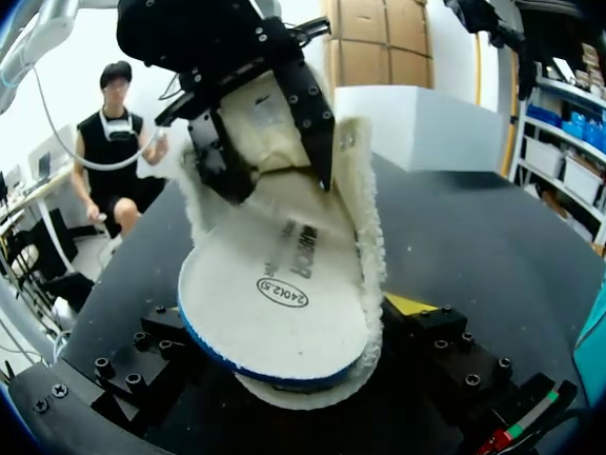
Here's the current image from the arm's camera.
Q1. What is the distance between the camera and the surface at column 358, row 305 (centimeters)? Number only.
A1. 8.3

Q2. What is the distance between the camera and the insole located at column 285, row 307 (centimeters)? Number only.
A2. 7.6

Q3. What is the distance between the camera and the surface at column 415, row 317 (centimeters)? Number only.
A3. 7.6

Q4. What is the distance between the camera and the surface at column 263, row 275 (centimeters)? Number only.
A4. 8.4

